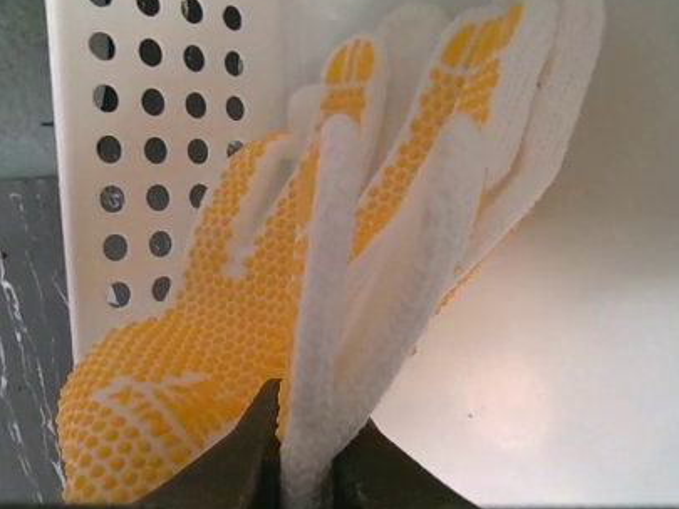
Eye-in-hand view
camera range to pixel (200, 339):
16.2 centimeters.
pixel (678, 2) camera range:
15.1 centimeters.
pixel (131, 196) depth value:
20.6 centimeters.
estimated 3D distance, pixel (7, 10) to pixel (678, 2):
26.2 centimeters.
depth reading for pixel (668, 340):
15.6 centimeters.
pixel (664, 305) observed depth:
15.6 centimeters.
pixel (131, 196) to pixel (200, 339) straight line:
6.6 centimeters.
